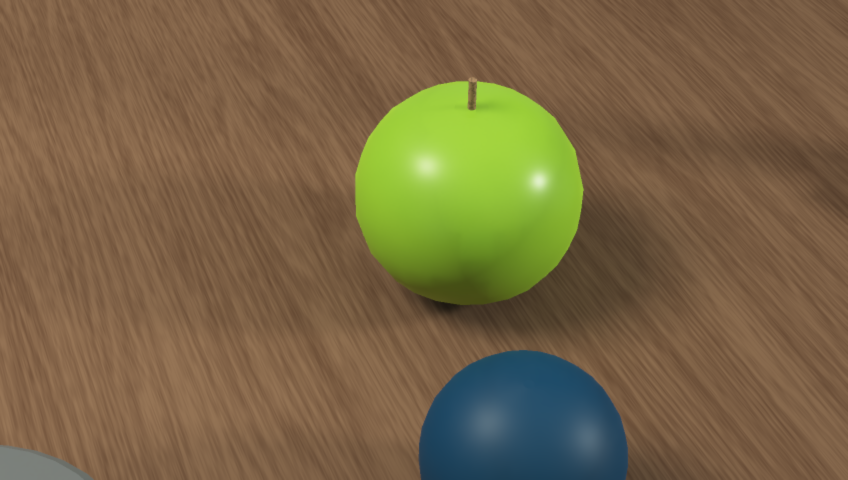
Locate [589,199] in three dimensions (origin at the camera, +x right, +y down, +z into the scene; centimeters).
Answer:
(5.9, -1.4, 46.6)

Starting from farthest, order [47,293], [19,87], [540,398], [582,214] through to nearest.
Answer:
[19,87]
[582,214]
[47,293]
[540,398]

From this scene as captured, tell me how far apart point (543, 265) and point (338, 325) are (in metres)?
0.069

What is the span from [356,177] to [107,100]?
5.66 inches

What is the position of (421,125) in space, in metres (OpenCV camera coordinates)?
(-0.001, -0.034, 0.392)

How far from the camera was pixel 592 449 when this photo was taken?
323 millimetres

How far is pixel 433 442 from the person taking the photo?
0.332 m

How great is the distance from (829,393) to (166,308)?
208 millimetres

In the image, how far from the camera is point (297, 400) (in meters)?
0.395

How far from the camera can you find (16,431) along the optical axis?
0.385 meters

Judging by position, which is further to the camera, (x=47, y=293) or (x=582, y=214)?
(x=582, y=214)

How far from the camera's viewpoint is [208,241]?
448 millimetres

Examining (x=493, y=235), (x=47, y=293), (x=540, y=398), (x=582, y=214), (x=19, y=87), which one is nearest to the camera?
(x=540, y=398)

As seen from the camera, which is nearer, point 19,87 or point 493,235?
point 493,235

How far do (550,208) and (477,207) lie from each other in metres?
0.024

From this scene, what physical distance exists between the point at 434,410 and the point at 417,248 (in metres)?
0.066

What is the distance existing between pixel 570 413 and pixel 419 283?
0.090 m

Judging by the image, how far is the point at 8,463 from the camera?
24.4cm

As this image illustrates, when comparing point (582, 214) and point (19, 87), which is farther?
point (19, 87)

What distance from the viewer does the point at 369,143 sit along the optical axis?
406 mm

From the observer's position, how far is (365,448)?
0.381 m

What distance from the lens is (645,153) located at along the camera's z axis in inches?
19.14

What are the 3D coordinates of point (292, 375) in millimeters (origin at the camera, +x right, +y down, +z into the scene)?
(-40, 41, 402)
